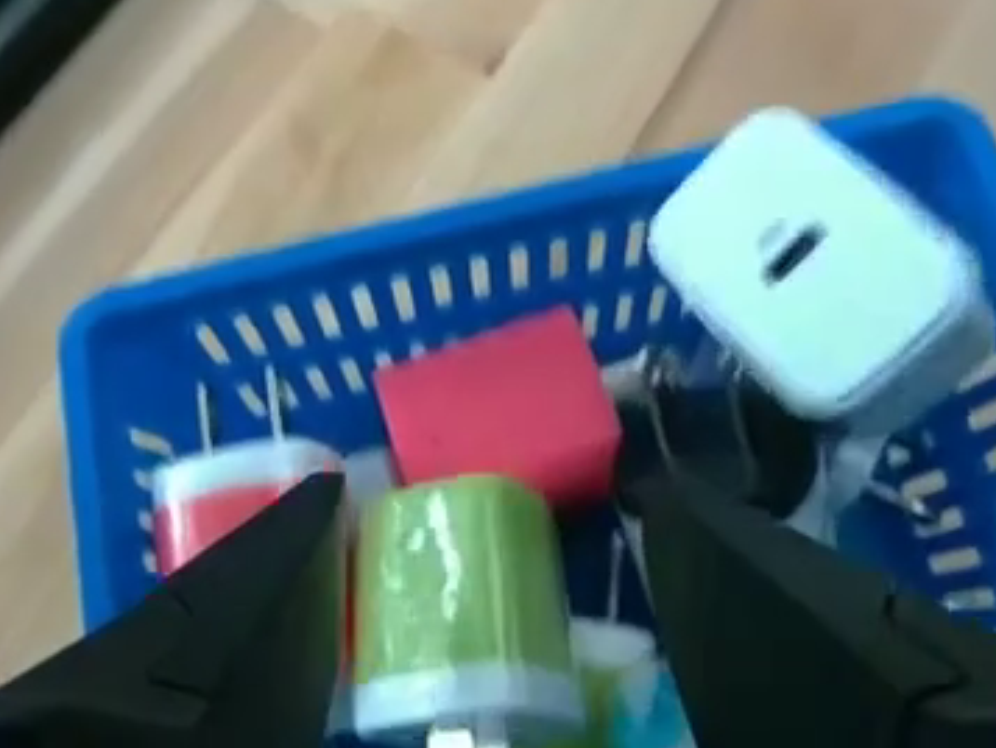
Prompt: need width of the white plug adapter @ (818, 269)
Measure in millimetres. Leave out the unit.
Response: 30

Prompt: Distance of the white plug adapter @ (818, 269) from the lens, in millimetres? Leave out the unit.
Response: 114

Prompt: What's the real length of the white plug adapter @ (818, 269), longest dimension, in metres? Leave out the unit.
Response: 0.045

